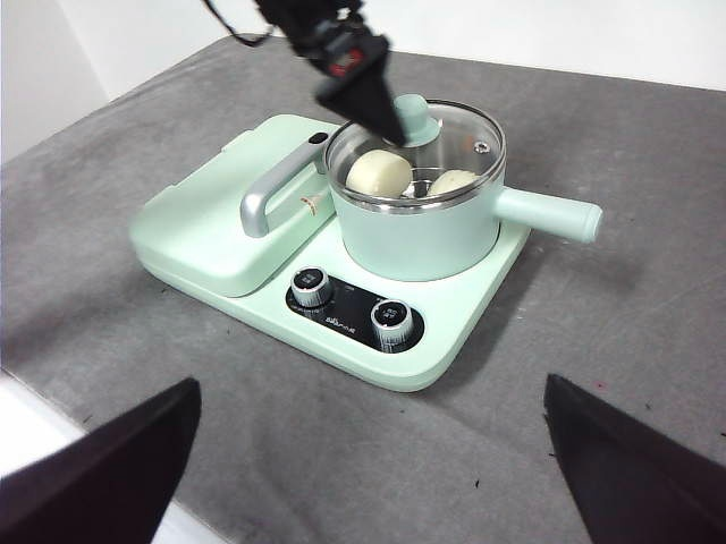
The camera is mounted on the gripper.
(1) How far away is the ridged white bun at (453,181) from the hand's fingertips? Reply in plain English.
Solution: About 13.0 inches straight-line.
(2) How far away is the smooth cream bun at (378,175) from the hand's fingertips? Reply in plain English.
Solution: About 14.0 inches straight-line.
